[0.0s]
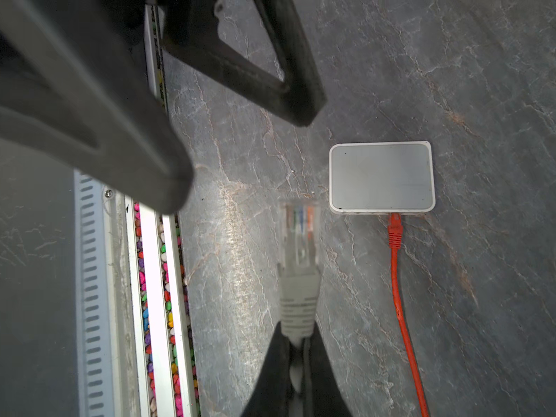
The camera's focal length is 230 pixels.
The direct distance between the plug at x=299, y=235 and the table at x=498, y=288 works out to 10.5 inches.
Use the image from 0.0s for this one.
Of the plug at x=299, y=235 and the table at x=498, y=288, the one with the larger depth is the table.
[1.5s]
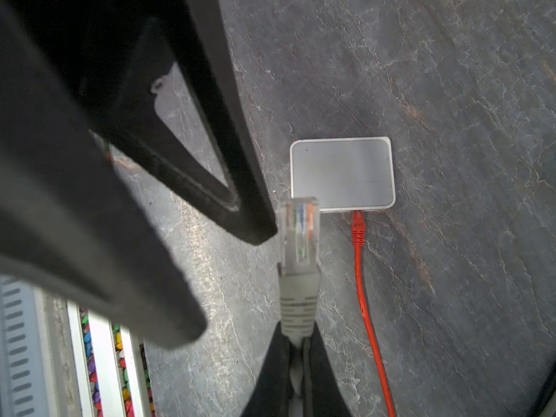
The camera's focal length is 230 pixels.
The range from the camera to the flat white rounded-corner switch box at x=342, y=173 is 9.1 inches.
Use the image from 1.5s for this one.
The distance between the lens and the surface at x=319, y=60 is 10.5 inches.
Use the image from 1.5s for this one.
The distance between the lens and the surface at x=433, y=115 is 9.9 inches.
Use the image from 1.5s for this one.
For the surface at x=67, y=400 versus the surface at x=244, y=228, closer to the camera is the surface at x=244, y=228.
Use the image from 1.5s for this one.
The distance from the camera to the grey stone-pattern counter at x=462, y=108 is 9.8 inches.
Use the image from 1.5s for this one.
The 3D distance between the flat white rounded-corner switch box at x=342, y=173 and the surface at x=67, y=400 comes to 13.5 inches.
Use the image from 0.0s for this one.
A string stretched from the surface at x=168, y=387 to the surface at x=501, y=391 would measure 13.2 inches.
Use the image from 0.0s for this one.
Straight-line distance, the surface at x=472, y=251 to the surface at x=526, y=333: 3.2 inches.
